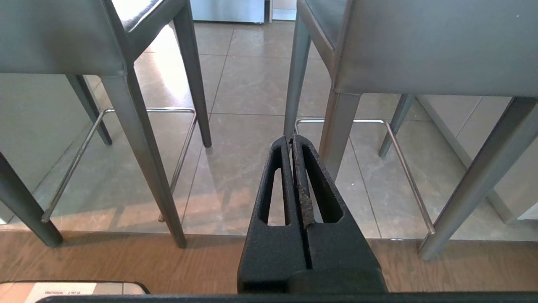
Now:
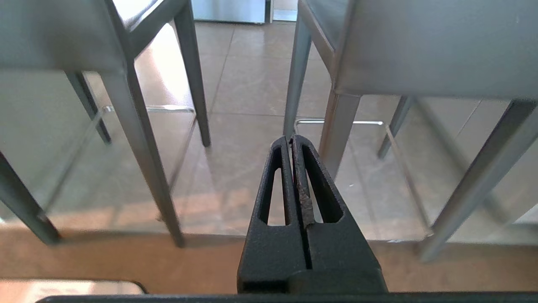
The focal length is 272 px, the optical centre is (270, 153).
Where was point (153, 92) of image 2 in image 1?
[154, 93]
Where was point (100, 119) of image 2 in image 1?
[100, 121]
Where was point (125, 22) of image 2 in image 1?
[124, 23]
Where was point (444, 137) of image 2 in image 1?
[445, 135]
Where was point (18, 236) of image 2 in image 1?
[20, 238]
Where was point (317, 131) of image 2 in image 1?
[317, 130]
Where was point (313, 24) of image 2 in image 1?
[313, 23]
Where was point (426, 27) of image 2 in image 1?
[425, 24]
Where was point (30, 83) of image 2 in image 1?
[30, 85]
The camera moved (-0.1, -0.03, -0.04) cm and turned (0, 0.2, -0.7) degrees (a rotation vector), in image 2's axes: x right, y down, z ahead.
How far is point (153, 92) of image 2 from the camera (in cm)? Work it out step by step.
Same point in image 1: (154, 93)
Lens distortion: small
Corrected for the turn = (154, 93) rotated by (0, -0.2, 0.7) degrees = (154, 91)
Shift in x = 154 - 153 = 1 px, too small to triangulate
Depth by eye: about 130.1 cm
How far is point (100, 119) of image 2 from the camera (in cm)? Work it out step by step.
Same point in image 1: (100, 121)
Lens distortion: small
Corrected for the turn = (100, 121) rotated by (0, -0.2, 0.7) degrees = (99, 119)
Shift in x = 99 - 100 = -1 px, too small to triangulate
Depth by eye: about 93.5 cm
